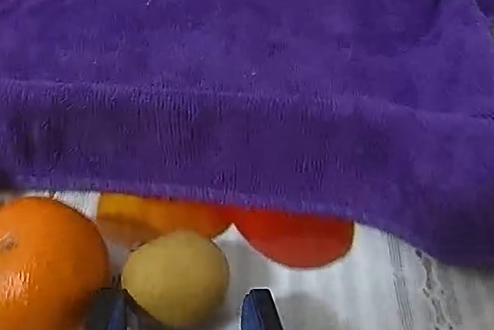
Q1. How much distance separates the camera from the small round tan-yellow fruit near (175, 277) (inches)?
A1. about 4.5 inches

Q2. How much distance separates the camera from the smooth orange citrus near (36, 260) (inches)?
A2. about 4.5 inches

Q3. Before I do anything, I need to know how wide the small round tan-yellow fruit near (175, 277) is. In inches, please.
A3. about 0.9 inches

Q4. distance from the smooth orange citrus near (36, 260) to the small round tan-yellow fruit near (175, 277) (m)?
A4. about 0.034 metres

